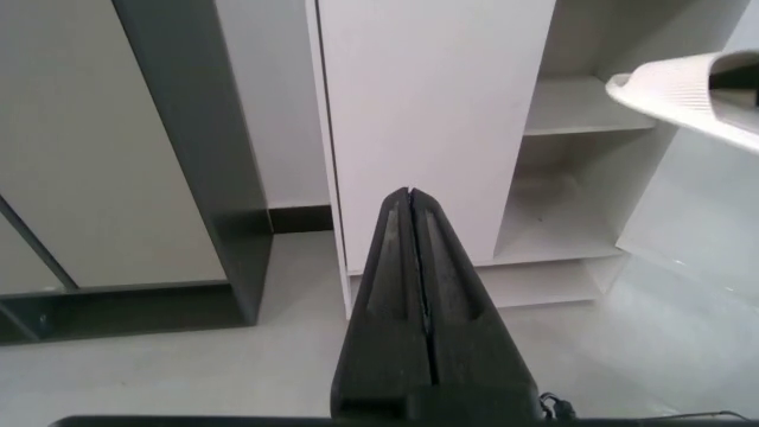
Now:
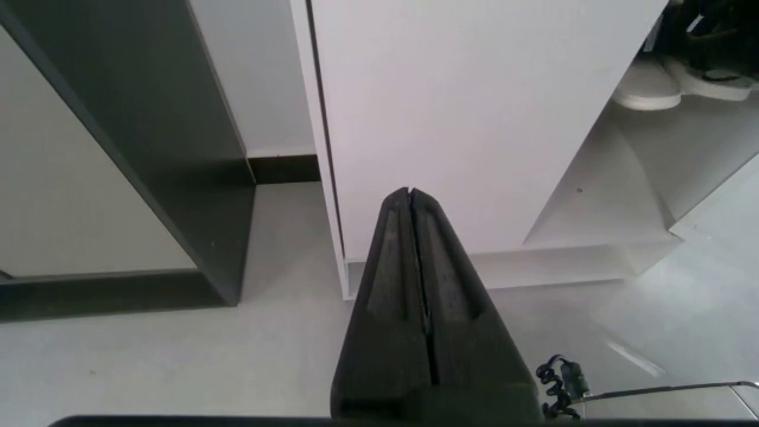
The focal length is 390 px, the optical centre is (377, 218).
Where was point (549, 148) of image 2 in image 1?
[493, 163]
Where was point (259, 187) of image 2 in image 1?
[275, 236]
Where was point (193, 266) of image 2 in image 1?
[224, 277]
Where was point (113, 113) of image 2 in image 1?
[189, 142]
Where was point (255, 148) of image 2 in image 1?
[275, 201]
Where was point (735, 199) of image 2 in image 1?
[654, 209]
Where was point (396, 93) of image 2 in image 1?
[380, 120]
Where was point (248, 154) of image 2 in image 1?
[269, 206]
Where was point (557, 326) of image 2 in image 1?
[538, 340]
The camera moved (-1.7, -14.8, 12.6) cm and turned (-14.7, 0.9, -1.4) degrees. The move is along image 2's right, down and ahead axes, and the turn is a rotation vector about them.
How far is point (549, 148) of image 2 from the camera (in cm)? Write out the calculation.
Same point in image 1: (493, 163)
Lens distortion: small
Without the rotation = (493, 163) rotated by (14.7, -0.9, 1.4) degrees = (497, 58)
Shift in y = 58 − 148 = -90 px
Pixels from centre = 58 − 218 = -160 px
Depth = (focal length × move down − pixels from centre × move ahead) ÷ shift = (390 × (-14.8) − (-160) × 12.6) ÷ (-90) = (-5772 − (-2016)) ÷ (-90) = -3756 ÷ (-90) = 41.7 cm
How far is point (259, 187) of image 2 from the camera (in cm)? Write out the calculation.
Same point in image 1: (275, 236)
Lens distortion: small
Without the rotation = (275, 236) rotated by (14.7, -0.9, 1.4) degrees = (267, 132)
Shift in y = 132 − 187 = -55 px
Pixels from centre = 132 − 218 = -86 px
Depth = (focal length × move down − pixels from centre × move ahead) ÷ shift = (390 × (-14.8) − (-86) × 12.6) ÷ (-55) = (-5772 − (-1083.6)) ÷ (-55) = -4688.4 ÷ (-55) = 85.2 cm
